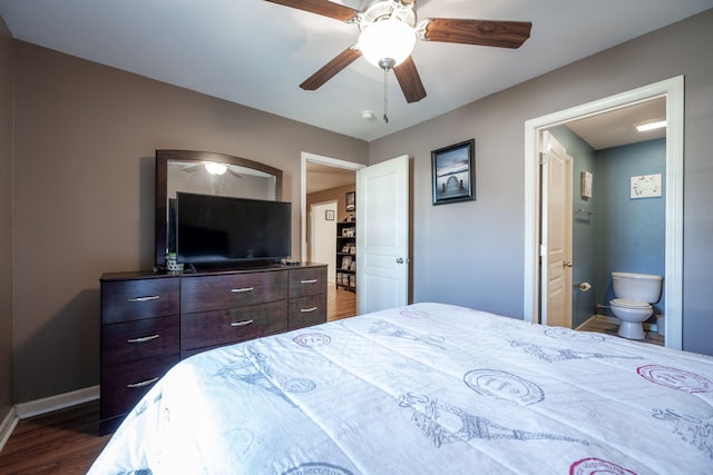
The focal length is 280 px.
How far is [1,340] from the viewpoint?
1678mm

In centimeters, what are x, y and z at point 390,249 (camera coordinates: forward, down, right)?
(322, 14, 39)

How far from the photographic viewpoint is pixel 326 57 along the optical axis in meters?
2.00

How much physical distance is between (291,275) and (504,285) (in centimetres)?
185

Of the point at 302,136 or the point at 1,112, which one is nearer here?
the point at 1,112

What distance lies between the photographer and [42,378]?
1904 mm

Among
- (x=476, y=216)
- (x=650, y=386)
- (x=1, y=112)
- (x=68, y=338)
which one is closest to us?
(x=650, y=386)

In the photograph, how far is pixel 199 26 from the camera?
1.72 meters

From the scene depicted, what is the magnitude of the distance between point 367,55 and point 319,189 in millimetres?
5904

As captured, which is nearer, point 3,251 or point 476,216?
point 3,251

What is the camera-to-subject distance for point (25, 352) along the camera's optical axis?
186 cm

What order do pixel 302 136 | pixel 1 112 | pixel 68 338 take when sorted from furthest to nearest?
pixel 302 136, pixel 68 338, pixel 1 112

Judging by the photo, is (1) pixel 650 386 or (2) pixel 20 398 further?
(2) pixel 20 398

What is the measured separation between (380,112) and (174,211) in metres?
2.11

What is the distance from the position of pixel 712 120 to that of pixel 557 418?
2.11 m

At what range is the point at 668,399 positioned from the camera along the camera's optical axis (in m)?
0.72

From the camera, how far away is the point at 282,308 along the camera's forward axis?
7.76 ft

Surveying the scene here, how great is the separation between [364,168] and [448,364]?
9.70ft

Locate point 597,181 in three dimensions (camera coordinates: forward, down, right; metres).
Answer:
(3.97, -0.78, 3.37)

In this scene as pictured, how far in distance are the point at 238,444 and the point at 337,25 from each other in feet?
6.61

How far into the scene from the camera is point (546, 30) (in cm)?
175

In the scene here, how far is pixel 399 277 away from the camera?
10.2 ft

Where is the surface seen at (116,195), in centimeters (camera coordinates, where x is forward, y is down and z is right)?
(215, -32, -182)
